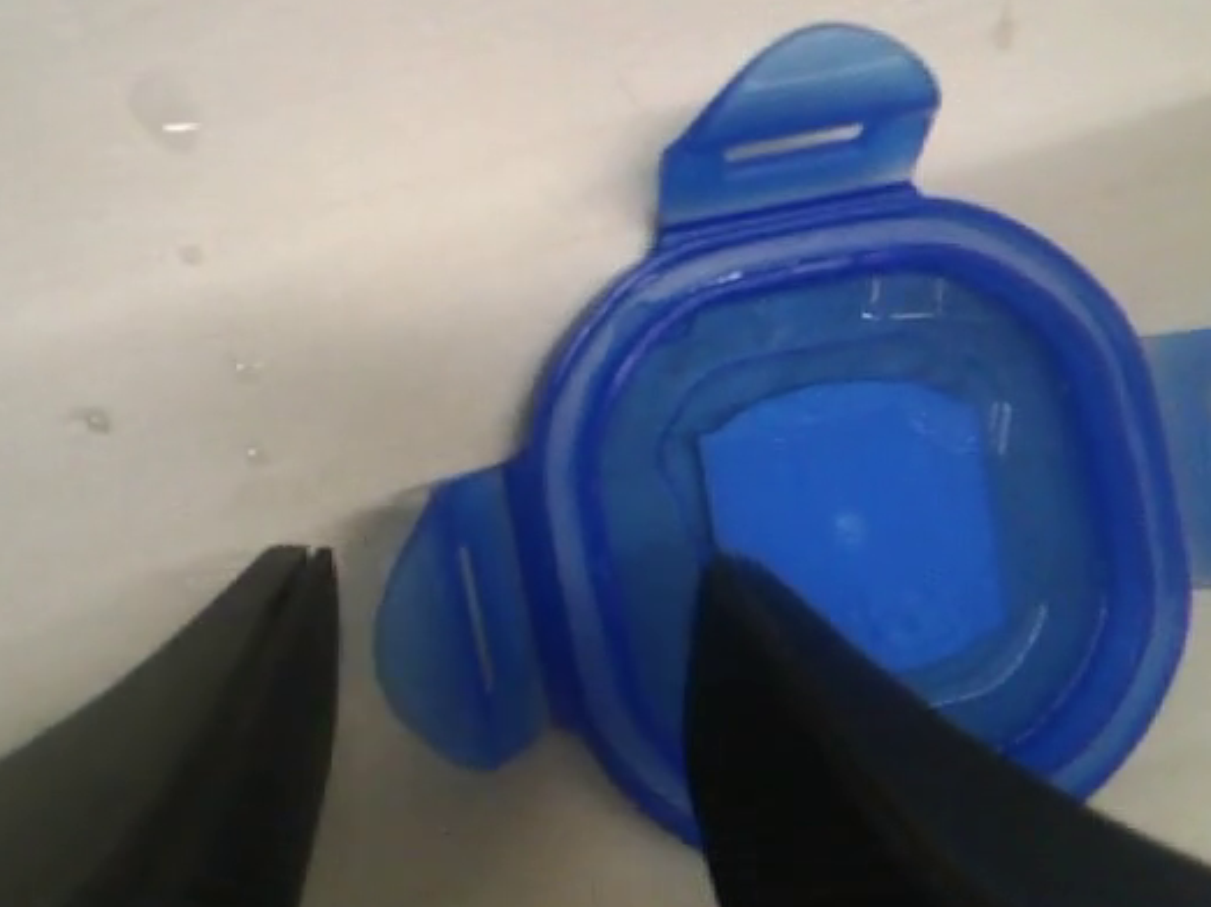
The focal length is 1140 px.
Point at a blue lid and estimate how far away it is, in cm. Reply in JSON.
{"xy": [854, 383], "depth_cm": 14.8}
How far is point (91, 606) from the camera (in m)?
0.139
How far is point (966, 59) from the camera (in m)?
0.152
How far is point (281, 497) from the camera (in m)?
0.142
